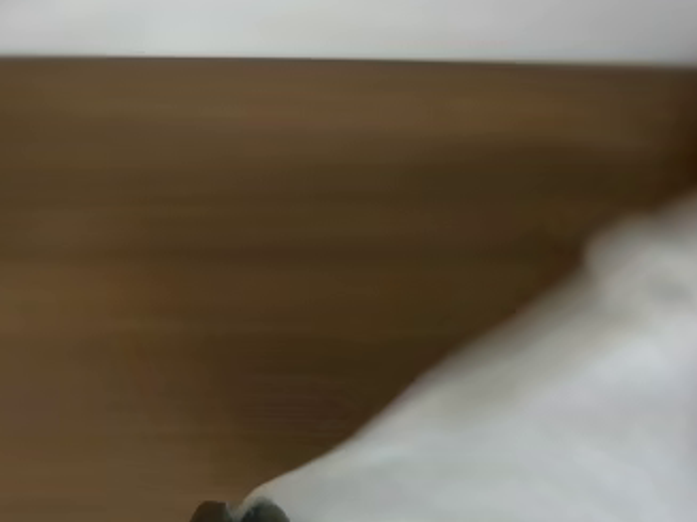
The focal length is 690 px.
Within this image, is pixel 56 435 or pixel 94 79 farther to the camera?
pixel 94 79

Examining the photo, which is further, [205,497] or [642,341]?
[642,341]

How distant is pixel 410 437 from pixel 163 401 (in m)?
0.108

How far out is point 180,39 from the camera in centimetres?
36.8

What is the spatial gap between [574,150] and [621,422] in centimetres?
14.2

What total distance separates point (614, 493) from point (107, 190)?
26.6 cm

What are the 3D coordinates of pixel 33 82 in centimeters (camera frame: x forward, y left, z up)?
(35.5, 17.0, 9.7)

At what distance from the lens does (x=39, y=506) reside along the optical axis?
27.2 cm

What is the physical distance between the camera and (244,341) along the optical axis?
0.314m

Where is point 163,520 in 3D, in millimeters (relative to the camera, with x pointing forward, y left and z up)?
(273, 76, -107)

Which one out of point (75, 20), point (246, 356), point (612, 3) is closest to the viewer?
point (246, 356)

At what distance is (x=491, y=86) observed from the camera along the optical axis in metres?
0.388

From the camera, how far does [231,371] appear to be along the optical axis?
0.306m

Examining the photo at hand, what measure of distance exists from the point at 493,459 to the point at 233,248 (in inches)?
5.89

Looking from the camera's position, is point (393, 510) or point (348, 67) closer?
point (393, 510)

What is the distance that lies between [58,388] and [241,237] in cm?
11.2

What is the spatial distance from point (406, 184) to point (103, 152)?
0.155 metres

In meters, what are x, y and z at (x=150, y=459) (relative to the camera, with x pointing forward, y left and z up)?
(0.284, 0.085, -0.085)

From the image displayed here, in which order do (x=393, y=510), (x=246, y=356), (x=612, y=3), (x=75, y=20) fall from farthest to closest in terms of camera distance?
(x=612, y=3) > (x=75, y=20) > (x=246, y=356) > (x=393, y=510)

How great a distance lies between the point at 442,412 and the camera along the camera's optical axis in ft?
1.005

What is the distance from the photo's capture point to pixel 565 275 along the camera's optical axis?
1.142ft

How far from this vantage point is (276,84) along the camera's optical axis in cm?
37.5

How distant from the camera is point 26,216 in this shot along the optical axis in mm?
324
